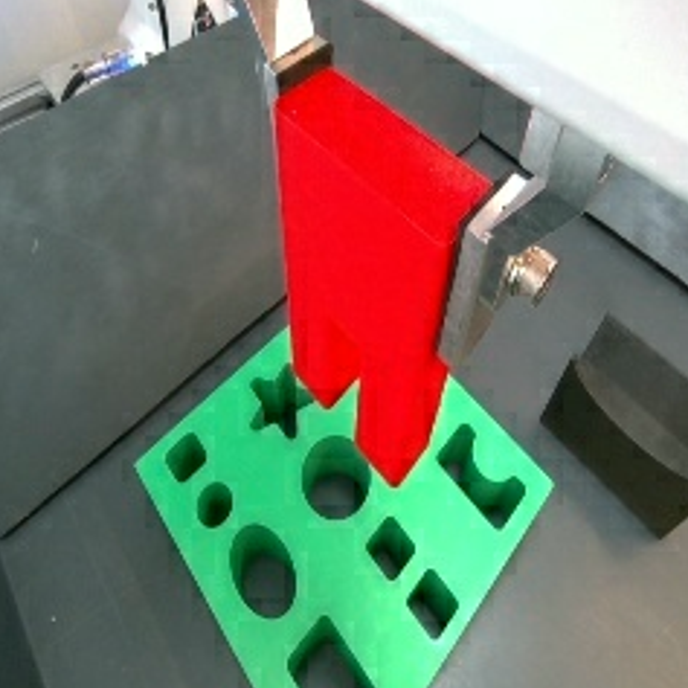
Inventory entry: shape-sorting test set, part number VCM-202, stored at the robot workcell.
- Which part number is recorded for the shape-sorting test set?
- VCM-202
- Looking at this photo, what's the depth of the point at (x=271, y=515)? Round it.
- 33 cm
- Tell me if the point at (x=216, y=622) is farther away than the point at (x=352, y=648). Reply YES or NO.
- YES
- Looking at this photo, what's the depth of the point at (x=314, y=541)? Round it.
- 32 cm
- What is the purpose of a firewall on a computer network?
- A firewall monitors network traffic and blocks connections that its rules do not permit.
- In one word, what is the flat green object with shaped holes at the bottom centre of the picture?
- Board
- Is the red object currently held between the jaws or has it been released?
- Held between the jaws
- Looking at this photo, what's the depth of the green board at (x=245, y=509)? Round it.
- 33 cm
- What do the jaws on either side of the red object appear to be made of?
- The jaws appear to be made of metal.
